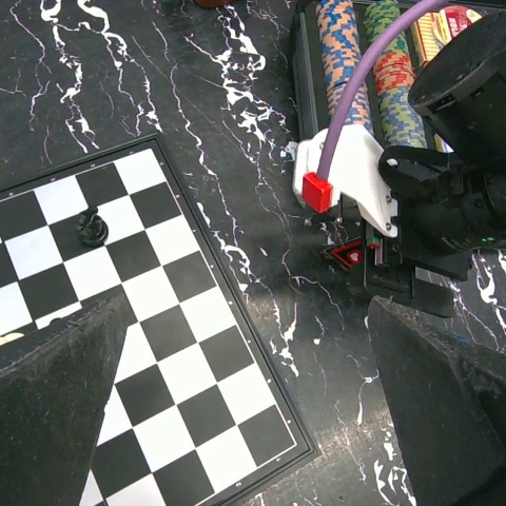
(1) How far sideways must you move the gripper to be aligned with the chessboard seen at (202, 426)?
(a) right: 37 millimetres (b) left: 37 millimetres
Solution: (b)
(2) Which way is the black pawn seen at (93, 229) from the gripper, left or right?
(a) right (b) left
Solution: (b)
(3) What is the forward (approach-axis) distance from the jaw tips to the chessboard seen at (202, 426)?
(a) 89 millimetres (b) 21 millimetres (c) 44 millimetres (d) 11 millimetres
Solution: (b)
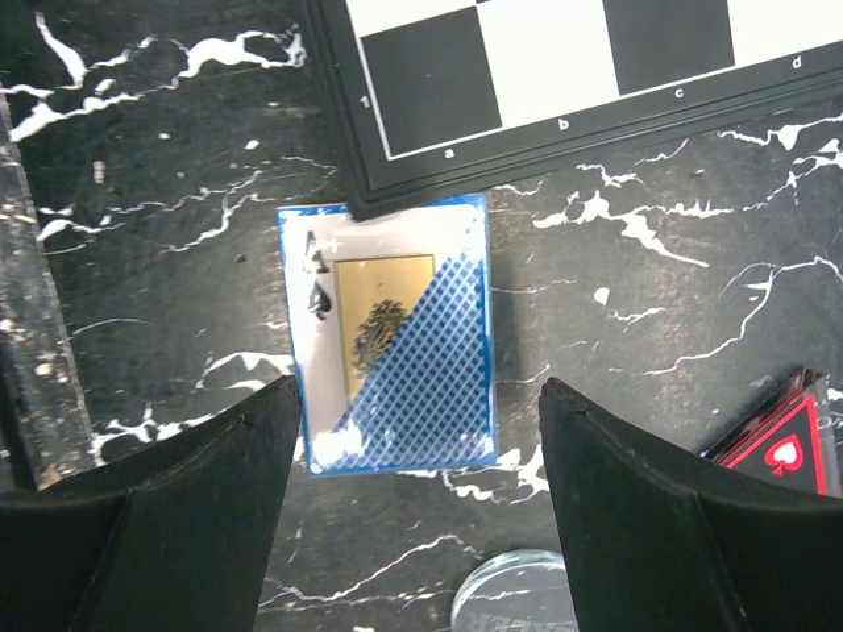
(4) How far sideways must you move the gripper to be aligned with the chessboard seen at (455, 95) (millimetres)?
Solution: right: 11 millimetres
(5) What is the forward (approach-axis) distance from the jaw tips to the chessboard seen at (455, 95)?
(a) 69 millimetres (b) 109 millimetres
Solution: (a)
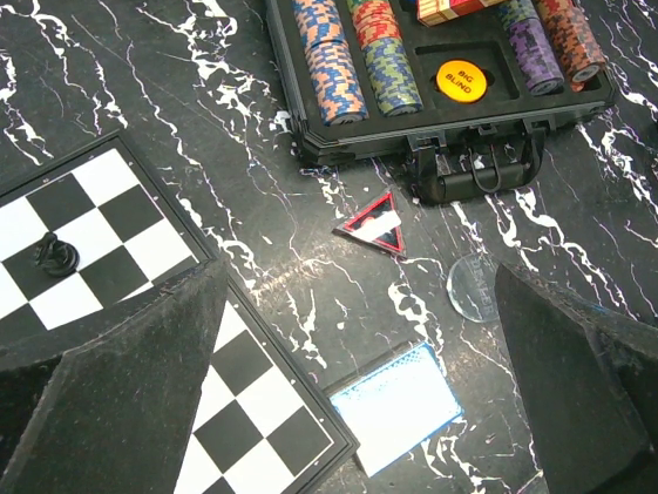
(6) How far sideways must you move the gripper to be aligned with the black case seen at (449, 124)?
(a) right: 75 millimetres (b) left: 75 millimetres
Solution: (a)
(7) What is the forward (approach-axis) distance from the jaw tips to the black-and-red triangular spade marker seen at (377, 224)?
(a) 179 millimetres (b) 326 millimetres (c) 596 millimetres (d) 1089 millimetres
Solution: (a)
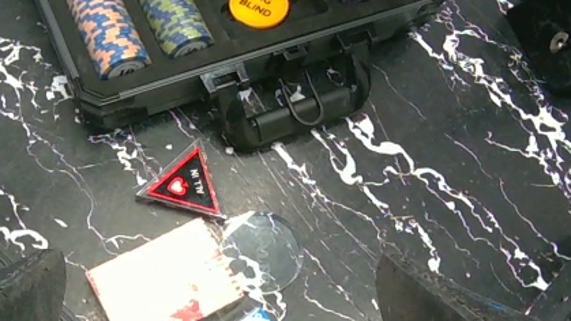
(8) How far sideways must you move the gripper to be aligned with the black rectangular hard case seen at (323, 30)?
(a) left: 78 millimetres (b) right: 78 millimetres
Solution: (b)
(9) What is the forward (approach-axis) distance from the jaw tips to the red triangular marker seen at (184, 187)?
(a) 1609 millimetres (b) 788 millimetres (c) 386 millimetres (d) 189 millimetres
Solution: (d)
